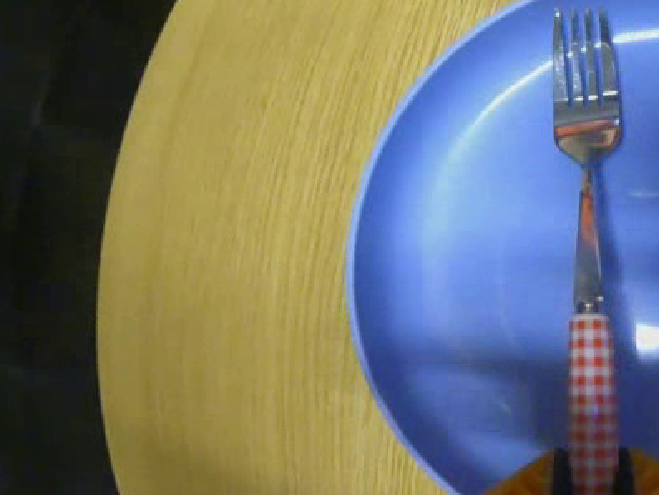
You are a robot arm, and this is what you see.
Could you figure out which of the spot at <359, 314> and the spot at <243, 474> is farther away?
the spot at <243, 474>
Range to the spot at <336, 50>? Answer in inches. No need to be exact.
around 9 inches
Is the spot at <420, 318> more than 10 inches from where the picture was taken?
no
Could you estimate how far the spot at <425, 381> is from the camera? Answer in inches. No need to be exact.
around 7 inches
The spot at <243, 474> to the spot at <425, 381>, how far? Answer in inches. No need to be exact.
around 6 inches
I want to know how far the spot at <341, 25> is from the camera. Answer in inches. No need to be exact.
around 9 inches
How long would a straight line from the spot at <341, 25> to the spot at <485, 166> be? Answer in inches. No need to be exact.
around 5 inches
